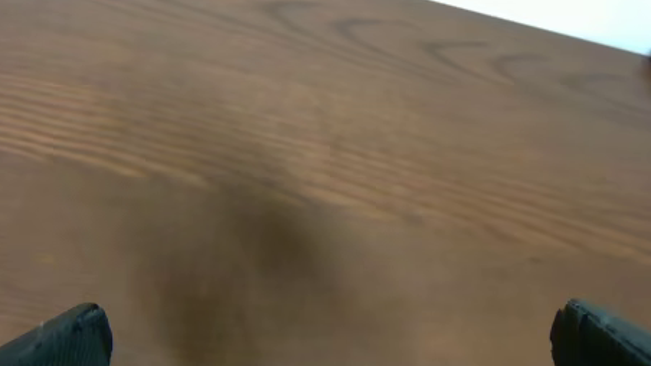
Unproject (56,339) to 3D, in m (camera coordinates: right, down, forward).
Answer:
(-0.044, 0.026, 0.078)

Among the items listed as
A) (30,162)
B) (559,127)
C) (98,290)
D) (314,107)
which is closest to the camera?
(98,290)

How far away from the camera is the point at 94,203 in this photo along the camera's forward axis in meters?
0.363

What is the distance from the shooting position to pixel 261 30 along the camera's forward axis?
51.0 cm

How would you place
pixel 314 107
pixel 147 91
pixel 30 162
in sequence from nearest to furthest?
pixel 30 162 < pixel 147 91 < pixel 314 107

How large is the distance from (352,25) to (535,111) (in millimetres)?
240

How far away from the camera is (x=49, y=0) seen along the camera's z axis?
18.32 inches

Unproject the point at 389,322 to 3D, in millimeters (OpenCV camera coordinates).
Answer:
(50, 107, 365)

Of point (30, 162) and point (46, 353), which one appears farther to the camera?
point (30, 162)

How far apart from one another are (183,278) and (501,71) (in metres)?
0.443

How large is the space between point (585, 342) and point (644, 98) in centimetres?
66.4

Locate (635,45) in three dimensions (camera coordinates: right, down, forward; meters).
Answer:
(0.453, -0.200, 0.659)

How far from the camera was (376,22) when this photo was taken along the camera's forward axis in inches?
22.29

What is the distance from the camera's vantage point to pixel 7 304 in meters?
0.313

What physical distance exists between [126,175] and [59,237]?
0.067 meters

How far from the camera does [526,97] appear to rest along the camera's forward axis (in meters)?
0.554

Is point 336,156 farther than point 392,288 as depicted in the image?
Yes

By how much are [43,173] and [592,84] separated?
0.629 metres

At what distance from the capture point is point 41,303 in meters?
0.318

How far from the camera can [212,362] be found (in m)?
0.323

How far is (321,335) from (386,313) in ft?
0.181

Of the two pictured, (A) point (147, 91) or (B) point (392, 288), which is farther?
(A) point (147, 91)

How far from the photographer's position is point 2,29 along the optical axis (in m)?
0.433
